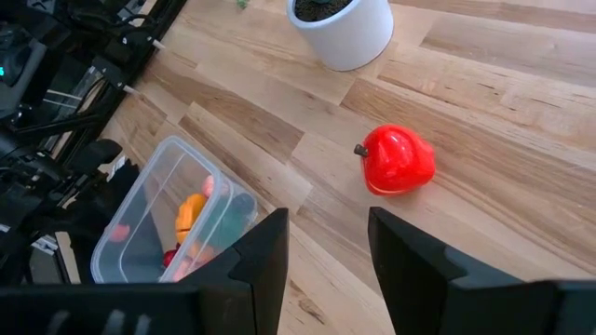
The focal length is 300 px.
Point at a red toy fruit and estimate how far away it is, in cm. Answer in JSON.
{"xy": [396, 153], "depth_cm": 23.2}
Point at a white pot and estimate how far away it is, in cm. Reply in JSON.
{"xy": [348, 37], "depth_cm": 29.7}
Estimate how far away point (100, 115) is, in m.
0.61
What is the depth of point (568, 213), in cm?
20.8
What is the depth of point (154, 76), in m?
0.58
